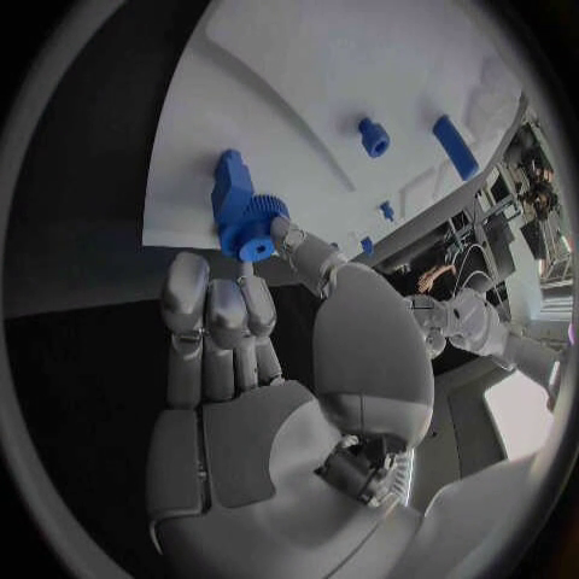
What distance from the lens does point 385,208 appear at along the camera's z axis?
172 mm

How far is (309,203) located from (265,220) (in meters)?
0.043

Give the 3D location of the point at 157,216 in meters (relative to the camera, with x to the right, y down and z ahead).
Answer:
(-0.080, -0.036, 0.080)

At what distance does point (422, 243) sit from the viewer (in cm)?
115.0

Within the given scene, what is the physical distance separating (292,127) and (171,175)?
65 mm

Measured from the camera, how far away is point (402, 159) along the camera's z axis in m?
0.101

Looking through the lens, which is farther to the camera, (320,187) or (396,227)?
(396,227)

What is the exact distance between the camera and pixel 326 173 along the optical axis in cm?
10.5

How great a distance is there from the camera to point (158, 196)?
0.228 feet

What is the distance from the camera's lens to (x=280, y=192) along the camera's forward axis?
0.110m

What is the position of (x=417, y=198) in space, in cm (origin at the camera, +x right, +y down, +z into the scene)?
(19.4, -10.4, 17.6)

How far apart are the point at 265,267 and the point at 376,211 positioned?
0.555ft

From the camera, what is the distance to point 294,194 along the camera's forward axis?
117 millimetres

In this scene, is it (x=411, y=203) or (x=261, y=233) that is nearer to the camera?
(x=261, y=233)

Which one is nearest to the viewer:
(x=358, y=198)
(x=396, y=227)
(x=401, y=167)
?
(x=401, y=167)

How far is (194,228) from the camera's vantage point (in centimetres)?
10.6

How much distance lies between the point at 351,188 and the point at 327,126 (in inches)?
3.18
